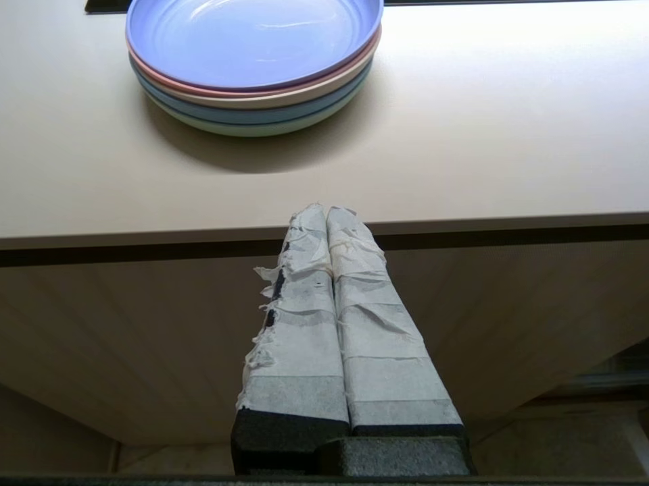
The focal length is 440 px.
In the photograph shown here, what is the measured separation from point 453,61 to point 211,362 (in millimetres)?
375

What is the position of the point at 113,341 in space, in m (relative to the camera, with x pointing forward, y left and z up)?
(0.405, 0.204, -0.095)

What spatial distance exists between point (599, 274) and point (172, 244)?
13.00 inches

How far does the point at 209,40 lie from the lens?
317 millimetres

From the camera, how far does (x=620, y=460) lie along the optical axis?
1014mm

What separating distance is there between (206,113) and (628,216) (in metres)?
0.274

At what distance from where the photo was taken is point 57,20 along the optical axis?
1.174 feet

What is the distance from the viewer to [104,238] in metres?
0.265

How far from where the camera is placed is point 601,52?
36.3 centimetres

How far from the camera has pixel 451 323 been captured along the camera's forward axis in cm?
43.6

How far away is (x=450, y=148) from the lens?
310mm

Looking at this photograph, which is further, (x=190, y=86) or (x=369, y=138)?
(x=369, y=138)

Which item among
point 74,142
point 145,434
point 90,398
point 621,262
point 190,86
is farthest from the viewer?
point 145,434

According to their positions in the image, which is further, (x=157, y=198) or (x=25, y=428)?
(x=25, y=428)

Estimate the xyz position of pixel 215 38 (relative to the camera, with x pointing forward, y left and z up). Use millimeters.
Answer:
(318, 80, 150)

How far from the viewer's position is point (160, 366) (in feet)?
1.572

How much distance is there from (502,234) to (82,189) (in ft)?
0.932

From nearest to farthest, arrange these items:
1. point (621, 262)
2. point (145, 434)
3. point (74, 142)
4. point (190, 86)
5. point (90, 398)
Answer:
point (190, 86)
point (74, 142)
point (621, 262)
point (90, 398)
point (145, 434)

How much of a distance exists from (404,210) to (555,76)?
0.176 meters

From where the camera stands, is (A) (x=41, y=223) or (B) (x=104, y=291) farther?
(B) (x=104, y=291)

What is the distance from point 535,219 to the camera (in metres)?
0.290

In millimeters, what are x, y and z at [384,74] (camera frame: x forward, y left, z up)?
(342, -45, 129)

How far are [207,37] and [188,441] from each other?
83.6 centimetres
